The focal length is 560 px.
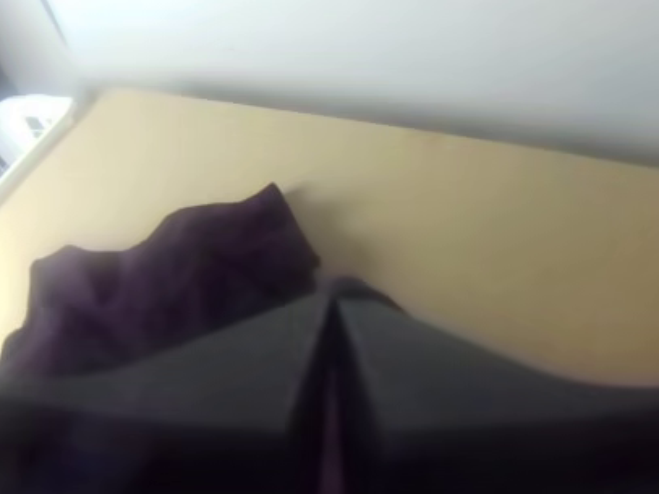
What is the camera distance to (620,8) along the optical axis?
1.541 feet

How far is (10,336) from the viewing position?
577 millimetres

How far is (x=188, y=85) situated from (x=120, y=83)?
0.256 meters

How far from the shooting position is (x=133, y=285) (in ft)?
1.792

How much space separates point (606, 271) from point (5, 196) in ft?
2.737

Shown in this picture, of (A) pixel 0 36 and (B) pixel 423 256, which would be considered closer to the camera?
(B) pixel 423 256

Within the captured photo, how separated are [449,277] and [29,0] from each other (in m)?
1.188

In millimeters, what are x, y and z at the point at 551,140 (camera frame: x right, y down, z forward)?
(281, -129, 655)

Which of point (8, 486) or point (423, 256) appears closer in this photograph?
point (8, 486)

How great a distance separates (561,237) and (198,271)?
331 millimetres

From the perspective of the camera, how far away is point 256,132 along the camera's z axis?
2.283ft

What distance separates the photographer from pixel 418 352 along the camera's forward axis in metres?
0.067

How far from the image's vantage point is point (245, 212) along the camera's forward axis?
548mm

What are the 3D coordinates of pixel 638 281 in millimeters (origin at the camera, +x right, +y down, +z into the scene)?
(262, 37, 424)

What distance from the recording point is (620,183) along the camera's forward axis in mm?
488

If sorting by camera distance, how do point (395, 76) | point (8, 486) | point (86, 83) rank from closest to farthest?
point (8, 486)
point (395, 76)
point (86, 83)

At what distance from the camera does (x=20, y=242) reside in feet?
2.285
